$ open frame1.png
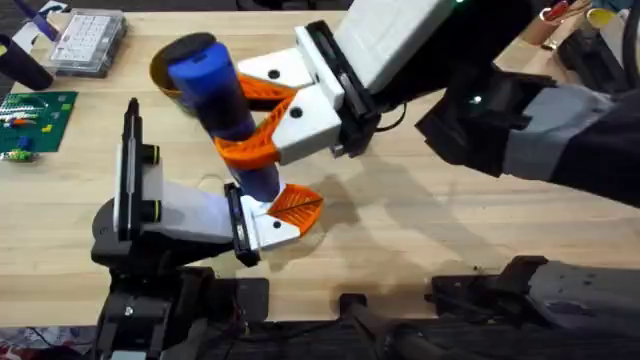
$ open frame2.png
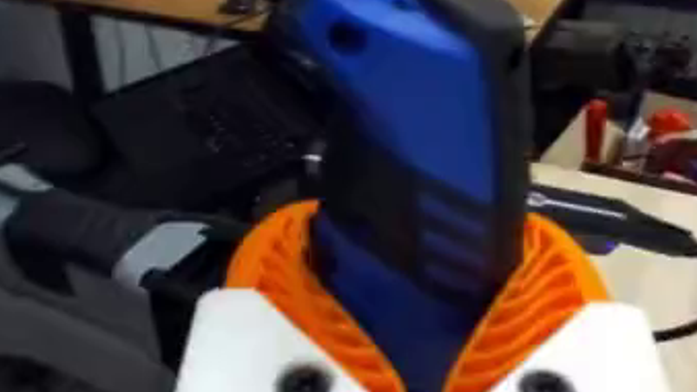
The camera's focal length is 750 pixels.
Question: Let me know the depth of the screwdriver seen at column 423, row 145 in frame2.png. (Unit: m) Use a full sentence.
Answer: The camera sees the screwdriver seen at column 423, row 145 in frame2.png at a depth of 0.16 meters.

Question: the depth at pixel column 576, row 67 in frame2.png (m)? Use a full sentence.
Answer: Pixel column 576, row 67 in frame2.png lies at roughly 2.78 meters from the camera.

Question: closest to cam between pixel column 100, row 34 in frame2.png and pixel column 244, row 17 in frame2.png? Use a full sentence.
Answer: For pixel column 100, row 34 in frame2.png versus pixel column 244, row 17 in frame2.png, closer to the camera is pixel column 244, row 17 in frame2.png.

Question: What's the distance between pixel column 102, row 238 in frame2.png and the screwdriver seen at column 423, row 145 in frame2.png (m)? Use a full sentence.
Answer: The 3D distance between pixel column 102, row 238 in frame2.png and the screwdriver seen at column 423, row 145 in frame2.png comes to 0.32 meters.

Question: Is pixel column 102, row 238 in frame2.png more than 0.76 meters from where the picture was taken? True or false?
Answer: False.

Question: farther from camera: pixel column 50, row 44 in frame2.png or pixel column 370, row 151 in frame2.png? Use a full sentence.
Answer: Ranking pixel column 50, row 44 in frame2.png and pixel column 370, row 151 in frame2.png by depth, the farther comes out as pixel column 50, row 44 in frame2.png.

